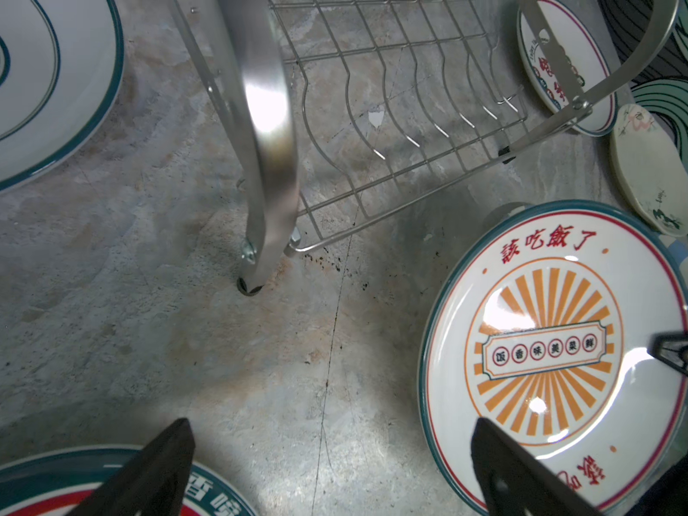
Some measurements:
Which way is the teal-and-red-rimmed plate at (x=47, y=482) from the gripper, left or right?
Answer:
From what I can see, left.
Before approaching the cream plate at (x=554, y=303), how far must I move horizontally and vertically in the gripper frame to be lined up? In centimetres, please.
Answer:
Aligning the claw with the cream plate at (x=554, y=303) in the tool frame takes 15.1 centimetres to the right and 2.2 centimetres down.
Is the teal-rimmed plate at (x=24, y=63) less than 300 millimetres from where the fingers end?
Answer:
yes
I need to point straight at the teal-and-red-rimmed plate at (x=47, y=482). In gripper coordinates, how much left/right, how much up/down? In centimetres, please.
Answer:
Shift 12.4 centimetres to the left and 4.8 centimetres down.
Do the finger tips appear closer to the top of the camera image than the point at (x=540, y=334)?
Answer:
No.
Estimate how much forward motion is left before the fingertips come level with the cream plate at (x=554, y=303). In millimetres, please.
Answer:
100 millimetres more.
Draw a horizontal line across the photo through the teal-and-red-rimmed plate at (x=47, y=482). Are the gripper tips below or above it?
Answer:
In the photo, the gripper tips are above the teal-and-red-rimmed plate at (x=47, y=482).
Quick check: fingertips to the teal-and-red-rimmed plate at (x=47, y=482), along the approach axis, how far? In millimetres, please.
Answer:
The teal-and-red-rimmed plate at (x=47, y=482): 13 millimetres.
